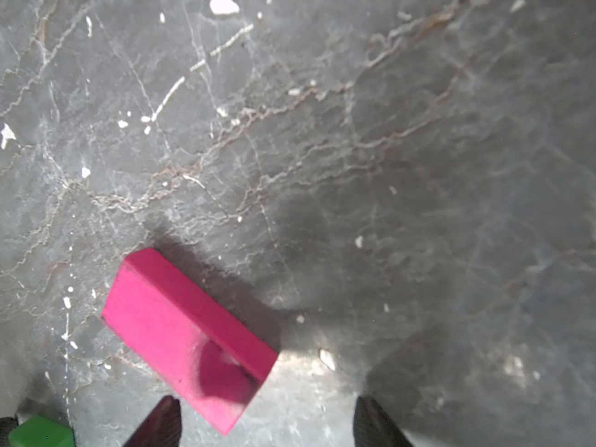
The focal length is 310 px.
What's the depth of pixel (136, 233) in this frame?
11cm
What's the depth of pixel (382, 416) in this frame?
8cm
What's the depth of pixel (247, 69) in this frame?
9cm
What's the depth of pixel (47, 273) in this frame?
13cm
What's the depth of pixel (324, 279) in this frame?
10cm
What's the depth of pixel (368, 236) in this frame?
9cm
